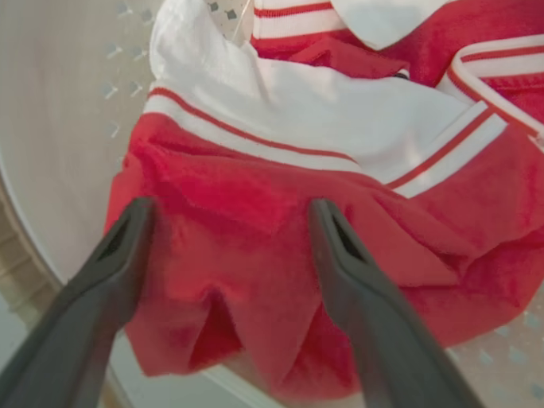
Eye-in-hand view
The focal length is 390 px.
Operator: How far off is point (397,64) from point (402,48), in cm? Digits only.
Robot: 0.9
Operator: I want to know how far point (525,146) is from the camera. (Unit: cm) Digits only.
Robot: 17.9
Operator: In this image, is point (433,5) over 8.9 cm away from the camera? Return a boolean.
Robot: true
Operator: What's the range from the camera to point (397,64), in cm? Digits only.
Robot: 20.1
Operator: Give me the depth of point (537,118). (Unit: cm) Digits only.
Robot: 20.2
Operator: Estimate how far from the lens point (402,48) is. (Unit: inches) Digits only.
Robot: 7.9
